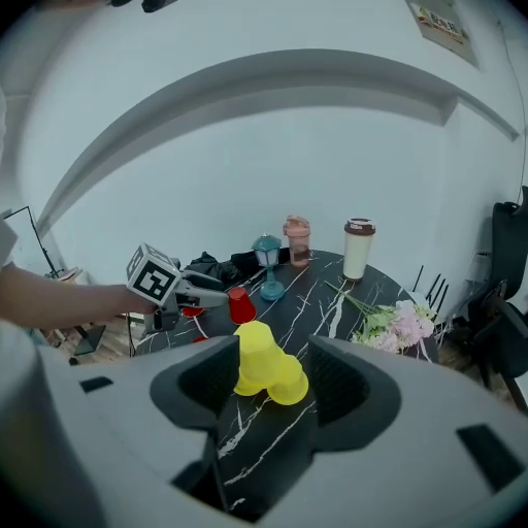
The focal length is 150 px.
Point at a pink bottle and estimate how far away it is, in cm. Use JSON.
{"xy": [296, 228], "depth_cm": 53.1}
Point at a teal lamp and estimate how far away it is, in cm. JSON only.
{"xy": [266, 246], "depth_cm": 37.1}
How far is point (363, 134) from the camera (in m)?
0.47
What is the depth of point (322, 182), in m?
0.59
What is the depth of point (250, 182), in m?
0.62
